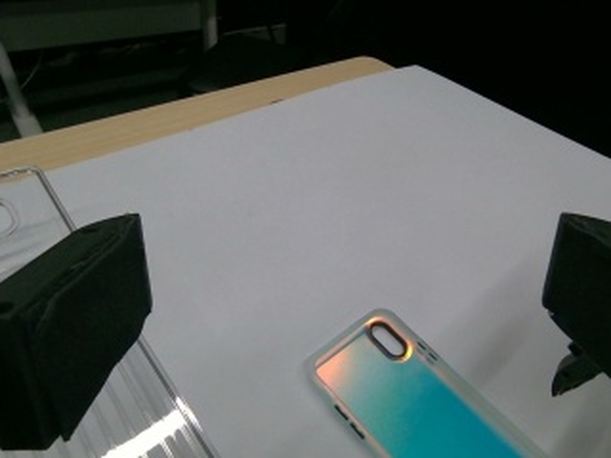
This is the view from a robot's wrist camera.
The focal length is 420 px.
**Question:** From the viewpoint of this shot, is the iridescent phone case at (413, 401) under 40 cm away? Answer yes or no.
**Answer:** Yes.

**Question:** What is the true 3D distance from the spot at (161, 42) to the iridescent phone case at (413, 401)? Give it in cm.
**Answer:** 237.8

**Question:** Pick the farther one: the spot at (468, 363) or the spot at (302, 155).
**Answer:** spot at (302, 155)

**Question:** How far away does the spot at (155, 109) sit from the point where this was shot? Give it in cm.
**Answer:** 50.5

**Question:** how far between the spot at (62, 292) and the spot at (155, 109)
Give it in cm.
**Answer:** 48.8

